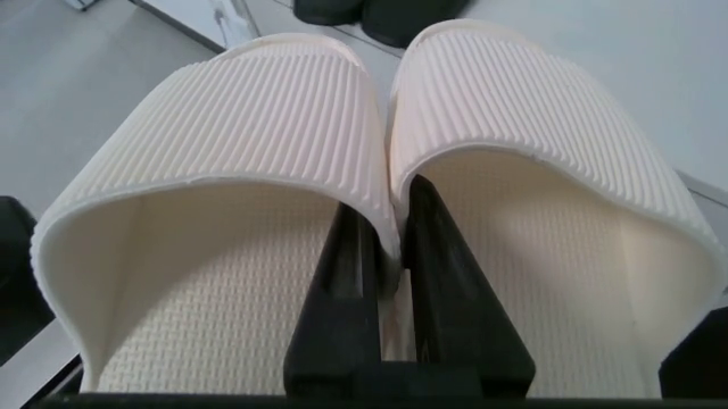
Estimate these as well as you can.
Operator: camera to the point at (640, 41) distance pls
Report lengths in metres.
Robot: 0.310 metres
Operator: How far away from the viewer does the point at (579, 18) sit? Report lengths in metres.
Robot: 0.330 metres
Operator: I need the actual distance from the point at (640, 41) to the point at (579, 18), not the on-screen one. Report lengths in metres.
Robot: 0.053 metres
